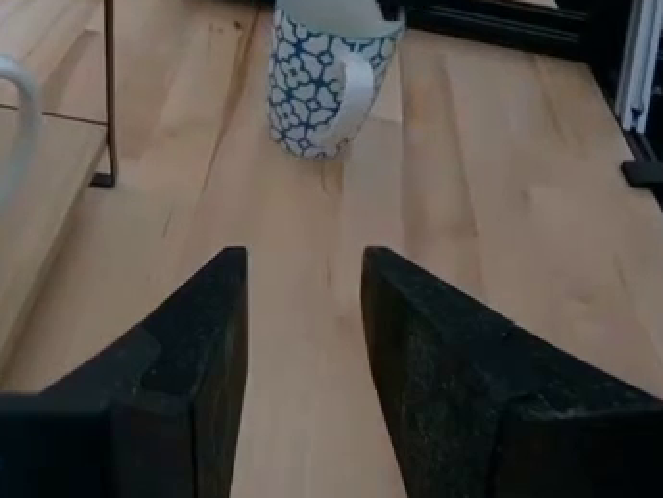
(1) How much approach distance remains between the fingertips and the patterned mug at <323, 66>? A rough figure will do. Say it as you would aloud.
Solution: twenty-nine centimetres
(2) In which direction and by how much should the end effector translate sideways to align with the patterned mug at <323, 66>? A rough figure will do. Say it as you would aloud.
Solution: three centimetres to the right
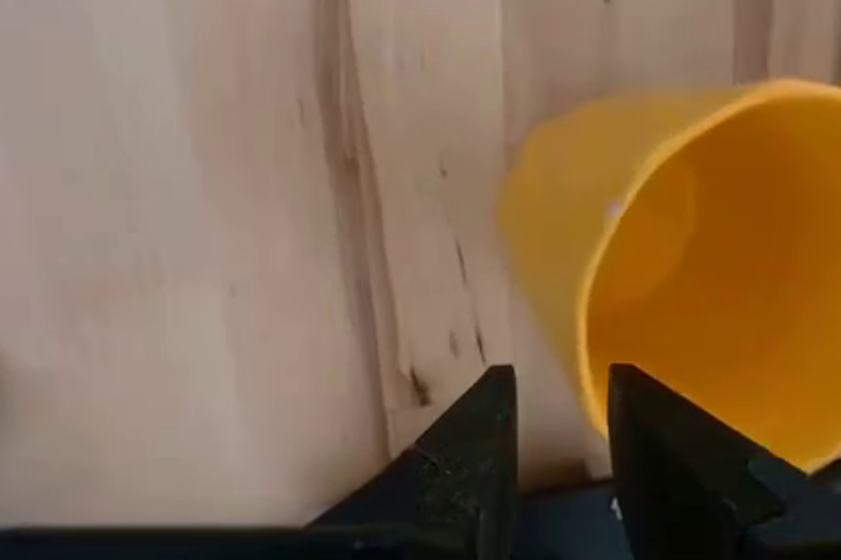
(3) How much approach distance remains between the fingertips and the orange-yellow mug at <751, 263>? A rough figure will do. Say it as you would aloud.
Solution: nine centimetres
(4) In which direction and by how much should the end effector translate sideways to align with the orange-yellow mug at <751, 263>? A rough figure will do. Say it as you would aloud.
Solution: six centimetres to the right
